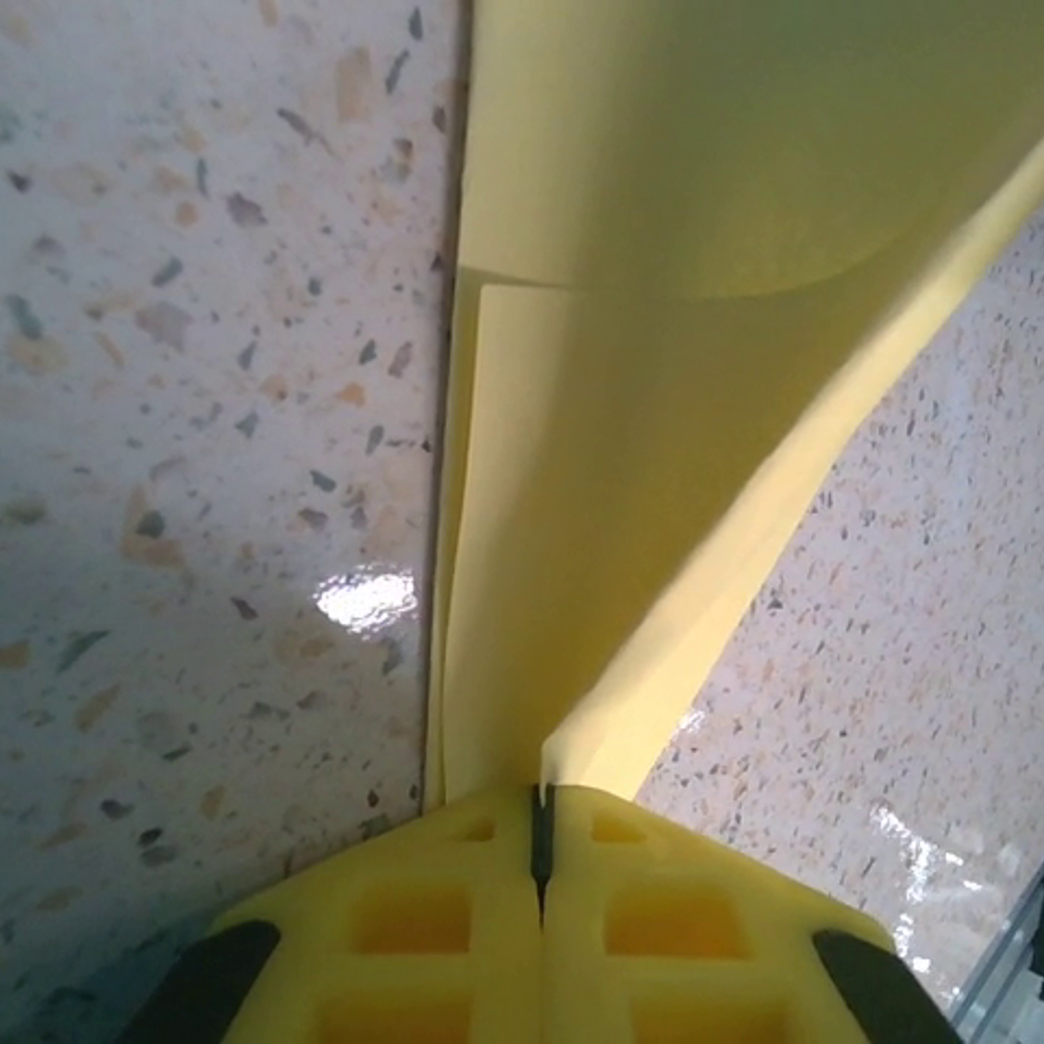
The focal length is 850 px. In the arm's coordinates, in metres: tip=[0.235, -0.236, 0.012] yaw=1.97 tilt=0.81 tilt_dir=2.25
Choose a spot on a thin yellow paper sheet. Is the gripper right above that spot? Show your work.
Thin yellow paper sheet: pixel (734, 205)
Going straight down, the gripper lands at: (519, 816)
Gap right in the image: about 0.032 m
Gap up in the image: about 0.067 m
Image right, in the arm's axes = (cos(yaw), sin(yaw)) = (cos(1.97), sin(1.97)) = (-0.389, 0.921)
Image up, in the arm's axes = (-sin(yaw), cos(yaw)) = (-0.921, -0.389)
Move = gap right * image right + gap up * image up = 0.032 * (-0.389, 0.921) + 0.067 * (-0.921, -0.389) = (-0.074, 0.003) m
Target = tip + move = (0.235, -0.236) + (-0.074, 0.003) = (0.161, -0.233) m
Distance to move = sqrt((-0.074)^2 + 0.003^2) = 0.074 m
Lined up (within 0.02 m)? 0.074 >= 0.02, so no
